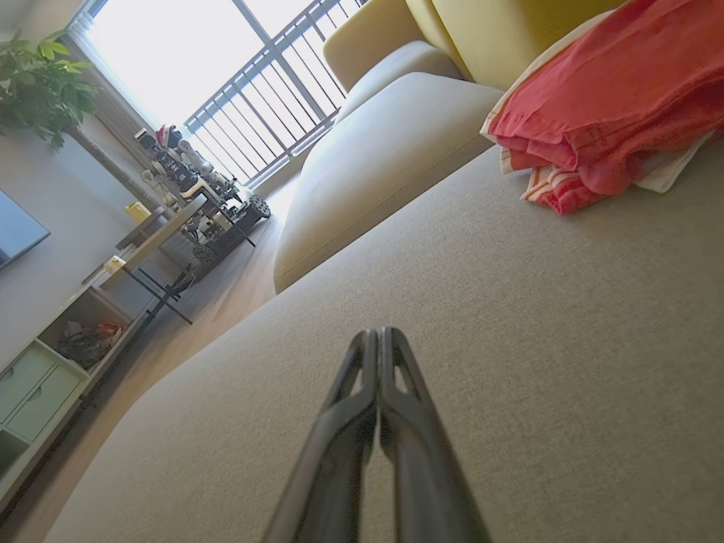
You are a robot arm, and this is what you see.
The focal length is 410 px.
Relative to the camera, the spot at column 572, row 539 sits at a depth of 15.7 centimeters.
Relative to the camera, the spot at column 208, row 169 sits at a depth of 306.1 centimeters.
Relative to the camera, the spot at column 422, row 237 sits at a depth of 38.0 centimeters.
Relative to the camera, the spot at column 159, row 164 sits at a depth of 297.3 centimeters.
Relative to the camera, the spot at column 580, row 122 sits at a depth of 25.1 centimeters.
